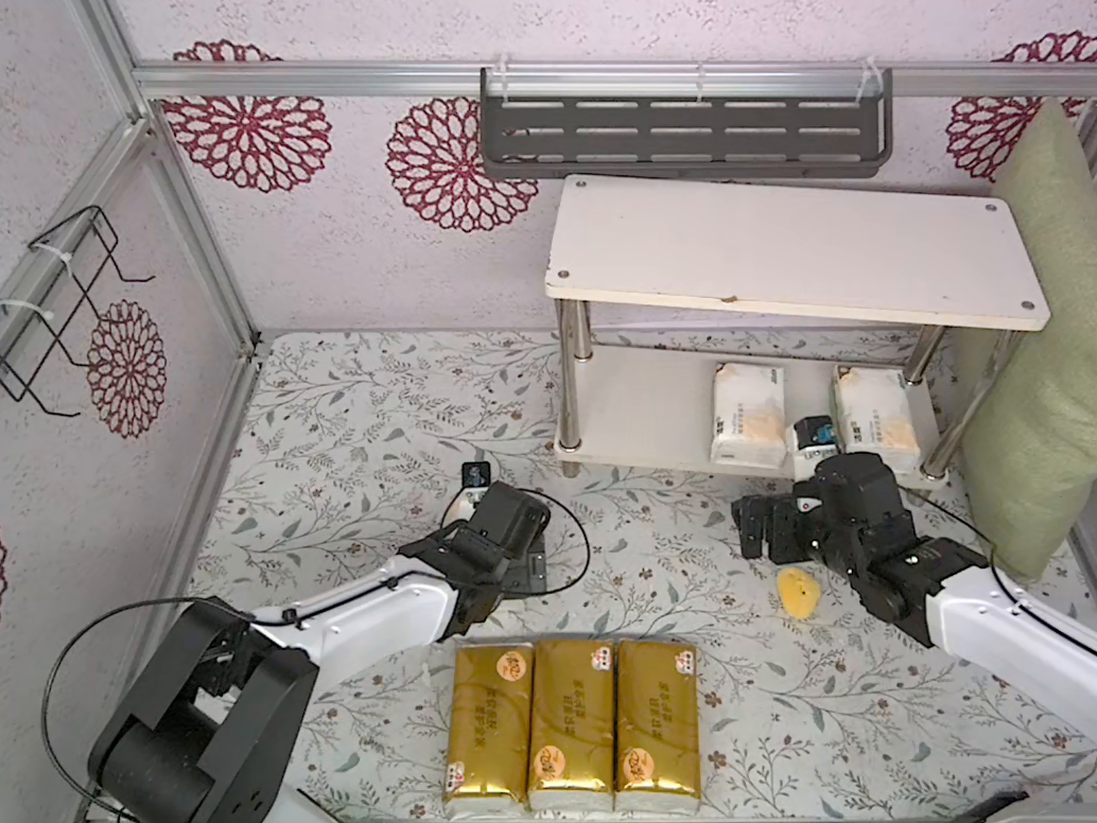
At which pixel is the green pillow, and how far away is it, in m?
(1057, 403), 0.775 m
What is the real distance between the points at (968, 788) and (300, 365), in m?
1.024
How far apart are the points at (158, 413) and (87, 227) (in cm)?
29.0
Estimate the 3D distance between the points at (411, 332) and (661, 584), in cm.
57.3
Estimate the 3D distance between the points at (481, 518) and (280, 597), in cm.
38.1
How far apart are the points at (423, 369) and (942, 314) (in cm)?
73.1
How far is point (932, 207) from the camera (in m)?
0.889
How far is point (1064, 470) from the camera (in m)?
0.818
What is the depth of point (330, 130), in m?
1.024
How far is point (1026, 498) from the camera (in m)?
0.884
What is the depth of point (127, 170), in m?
0.924
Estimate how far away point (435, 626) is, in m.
0.629
